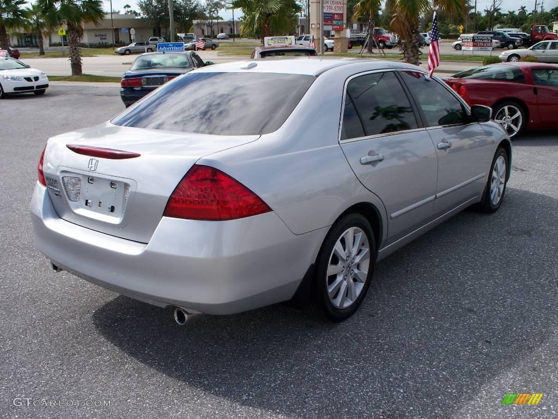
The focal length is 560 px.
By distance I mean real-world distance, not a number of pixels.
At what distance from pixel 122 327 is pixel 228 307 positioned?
102cm

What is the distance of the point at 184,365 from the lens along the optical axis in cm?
308

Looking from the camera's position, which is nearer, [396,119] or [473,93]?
[396,119]

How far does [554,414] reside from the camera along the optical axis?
2.65 meters

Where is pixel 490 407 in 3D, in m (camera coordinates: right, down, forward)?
(1.02, 0.96, 2.71)

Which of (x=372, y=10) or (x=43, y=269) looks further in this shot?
(x=372, y=10)

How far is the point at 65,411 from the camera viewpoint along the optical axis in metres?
2.69

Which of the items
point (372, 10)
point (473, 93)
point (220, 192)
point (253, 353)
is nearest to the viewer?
point (220, 192)

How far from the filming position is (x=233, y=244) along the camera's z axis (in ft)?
8.88

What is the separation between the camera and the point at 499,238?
5023 mm

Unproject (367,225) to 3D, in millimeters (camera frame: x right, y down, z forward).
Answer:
(562, 102, 3547)

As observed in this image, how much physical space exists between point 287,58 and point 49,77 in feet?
82.5

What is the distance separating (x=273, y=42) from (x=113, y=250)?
18.3 m

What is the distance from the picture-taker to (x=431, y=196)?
426 cm

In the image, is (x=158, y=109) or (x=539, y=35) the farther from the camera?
(x=539, y=35)

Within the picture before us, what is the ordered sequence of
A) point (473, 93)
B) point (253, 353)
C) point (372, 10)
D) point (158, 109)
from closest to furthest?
1. point (253, 353)
2. point (158, 109)
3. point (473, 93)
4. point (372, 10)

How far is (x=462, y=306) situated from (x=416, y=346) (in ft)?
2.18

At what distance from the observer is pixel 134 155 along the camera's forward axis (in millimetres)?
2910

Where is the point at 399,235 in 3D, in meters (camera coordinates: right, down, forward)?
(0.86, 0.19, 4.00)

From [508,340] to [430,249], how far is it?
5.10 feet

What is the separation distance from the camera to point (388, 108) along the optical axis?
3943 mm

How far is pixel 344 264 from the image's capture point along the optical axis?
3432 millimetres

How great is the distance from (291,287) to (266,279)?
22 cm
